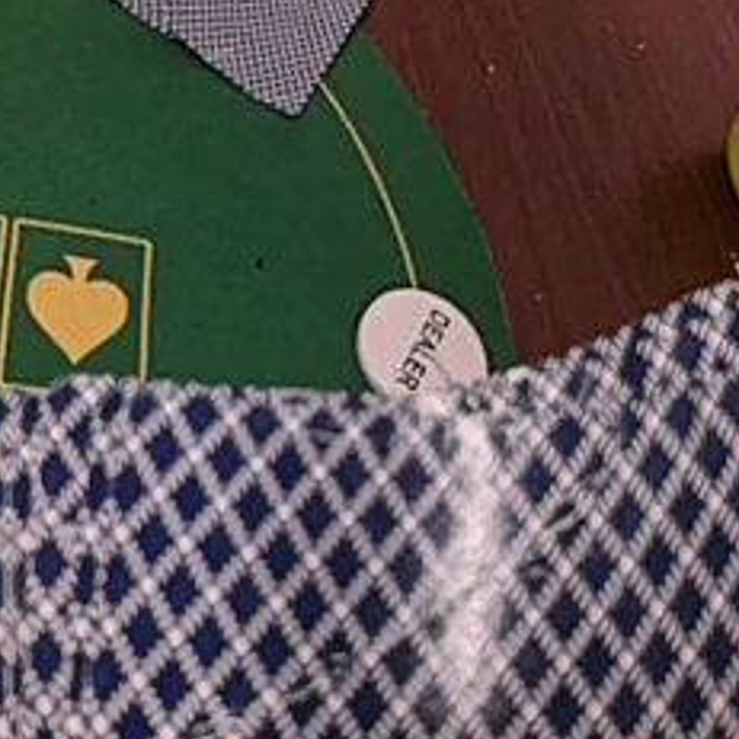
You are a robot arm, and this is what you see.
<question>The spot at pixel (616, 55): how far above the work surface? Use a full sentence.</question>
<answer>Relative to the work surface, the height of the spot at pixel (616, 55) is 0.0cm.</answer>
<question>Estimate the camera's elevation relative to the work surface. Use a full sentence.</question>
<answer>The camera is 27.4cm above the work surface.</answer>
